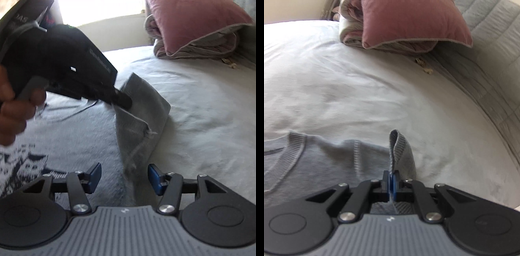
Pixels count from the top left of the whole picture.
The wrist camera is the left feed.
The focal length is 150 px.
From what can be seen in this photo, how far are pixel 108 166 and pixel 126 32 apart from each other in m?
2.23

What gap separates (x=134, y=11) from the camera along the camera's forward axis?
1.73 meters

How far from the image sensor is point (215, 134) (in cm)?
19.5

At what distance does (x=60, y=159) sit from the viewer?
0.19 meters

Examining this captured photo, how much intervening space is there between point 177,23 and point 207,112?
0.41m

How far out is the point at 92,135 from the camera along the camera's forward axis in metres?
0.23

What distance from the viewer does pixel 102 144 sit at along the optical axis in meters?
0.21

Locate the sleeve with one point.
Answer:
(142, 122)

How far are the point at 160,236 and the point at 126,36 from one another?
2.31 m

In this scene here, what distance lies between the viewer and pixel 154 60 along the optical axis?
24.52 inches

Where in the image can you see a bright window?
(99, 9)

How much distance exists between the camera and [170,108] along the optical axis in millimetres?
245

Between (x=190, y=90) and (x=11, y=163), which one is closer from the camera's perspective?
(x=11, y=163)

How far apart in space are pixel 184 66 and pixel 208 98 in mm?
278

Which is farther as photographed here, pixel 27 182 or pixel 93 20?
pixel 93 20

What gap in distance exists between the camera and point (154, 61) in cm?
59.8

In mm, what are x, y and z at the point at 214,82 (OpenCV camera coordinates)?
(238, -127, 337)

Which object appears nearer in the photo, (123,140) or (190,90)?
(123,140)

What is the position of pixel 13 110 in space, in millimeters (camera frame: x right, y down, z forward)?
(-95, -15, 94)
